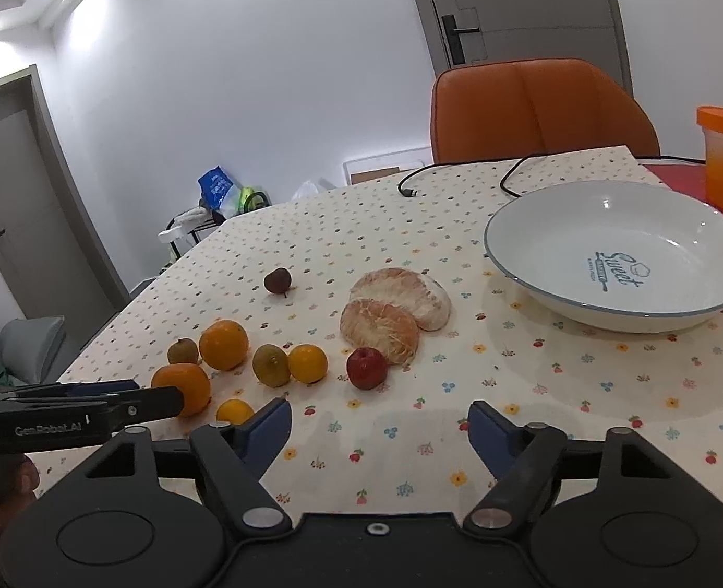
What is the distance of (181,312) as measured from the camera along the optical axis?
1.297ft

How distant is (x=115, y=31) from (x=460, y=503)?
106.19 inches

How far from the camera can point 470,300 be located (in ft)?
0.869

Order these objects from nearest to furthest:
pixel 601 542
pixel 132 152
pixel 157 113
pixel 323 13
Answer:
pixel 601 542
pixel 323 13
pixel 157 113
pixel 132 152

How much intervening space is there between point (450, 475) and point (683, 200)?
11.37 inches

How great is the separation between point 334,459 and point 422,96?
168.6cm

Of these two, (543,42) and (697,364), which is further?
(543,42)

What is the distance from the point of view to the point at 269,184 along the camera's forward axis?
77.17 inches

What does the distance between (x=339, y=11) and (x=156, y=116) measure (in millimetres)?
1200

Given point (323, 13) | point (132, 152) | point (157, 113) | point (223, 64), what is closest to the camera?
point (323, 13)

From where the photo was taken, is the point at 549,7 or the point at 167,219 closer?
the point at 549,7

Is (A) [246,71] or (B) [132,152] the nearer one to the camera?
(A) [246,71]

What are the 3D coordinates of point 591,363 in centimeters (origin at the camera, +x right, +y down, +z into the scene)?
(12.6, 3.7, 18.5)

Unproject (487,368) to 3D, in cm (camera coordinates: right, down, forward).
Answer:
(7.1, 4.2, 20.7)

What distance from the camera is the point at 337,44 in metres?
1.490

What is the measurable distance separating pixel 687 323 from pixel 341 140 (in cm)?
177.7

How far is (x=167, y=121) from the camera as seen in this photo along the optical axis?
1.877m

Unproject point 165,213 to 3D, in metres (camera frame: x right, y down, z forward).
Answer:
(-1.249, -0.523, 2.230)

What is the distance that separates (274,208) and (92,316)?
2410mm

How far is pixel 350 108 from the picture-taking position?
1.650m

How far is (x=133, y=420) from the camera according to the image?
0.171m

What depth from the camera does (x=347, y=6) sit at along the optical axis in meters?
1.375

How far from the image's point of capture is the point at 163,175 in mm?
2083
